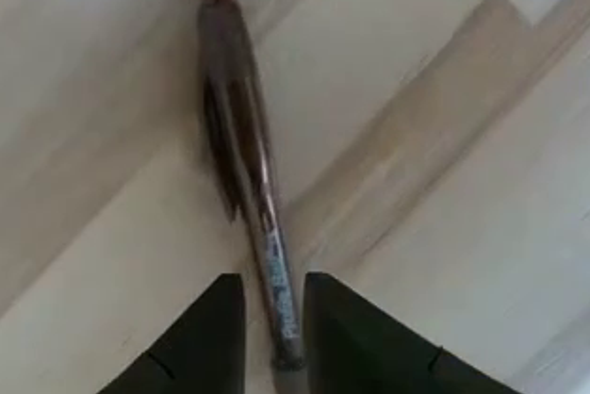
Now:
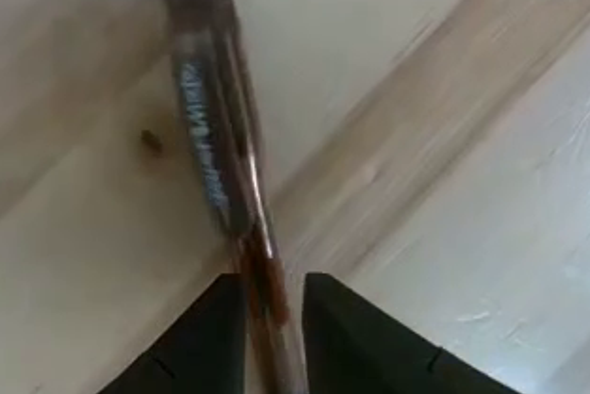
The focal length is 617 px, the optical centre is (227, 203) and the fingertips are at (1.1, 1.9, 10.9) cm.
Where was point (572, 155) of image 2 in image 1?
[561, 153]
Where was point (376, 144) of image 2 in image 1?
[389, 148]
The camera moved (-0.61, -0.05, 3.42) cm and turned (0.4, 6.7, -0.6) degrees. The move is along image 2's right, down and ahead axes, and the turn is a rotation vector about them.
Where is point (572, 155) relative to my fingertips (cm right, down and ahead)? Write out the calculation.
Match in image 1: (561, 153)
Lens distortion: small
Without the rotation = (561, 153) rotated by (-0.4, -6.7, 0.6) degrees = (473, 163)
Shift in x = 473 - 572 = -99 px
Pixels from centre = 473 - 227 = 246 px
Depth = (focal length * move right - pixels from centre * move ahead) / shift = (617 * (-0.61) - 246 * 3.42) / (-99) = (-376.37 - 841.32) / (-99) = -1217.69 / (-99) = 12.3 cm
Right of the camera = (x - centre x) * depth / focal length = (572 - 227) * 12.3 / 617 = 6.9 cm
Down from the camera = (y - centre y) * depth / focal length = (155 - 203) * 12.3 / 617 = -1.0 cm
Offset = (right, down, depth) - fingertips = (6.9, -1.0, 12.3) - (1.1, 1.9, 10.9) = (5.8, -2.9, 1.4) cm
Between the fingers? no
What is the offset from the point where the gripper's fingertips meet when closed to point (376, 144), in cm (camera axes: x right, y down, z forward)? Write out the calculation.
Match in image 1: (389, 148)
Lens distortion: small
Without the rotation = (389, 148) rotated by (-0.4, -6.7, 0.6) degrees = (314, 155)
Shift in x = 314 - 376 = -62 px
Pixels from centre = 314 - 227 = 87 px
Depth = (focal length * move right - pixels from centre * move ahead) / shift = (617 * (-0.61) - 87 * 3.42) / (-62) = (-376.37 - 297.54) / (-62) = -673.91 / (-62) = 10.9 cm
Right of the camera = (x - centre x) * depth / focal length = (376 - 227) * 10.9 / 617 = 2.6 cm
Down from the camera = (y - centre y) * depth / focal length = (144 - 203) * 10.9 / 617 = -1.0 cm
Offset = (right, down, depth) - fingertips = (2.6, -1.0, 10.9) - (1.1, 1.9, 10.9) = (1.5, -2.9, 0.0) cm
Between the fingers? no
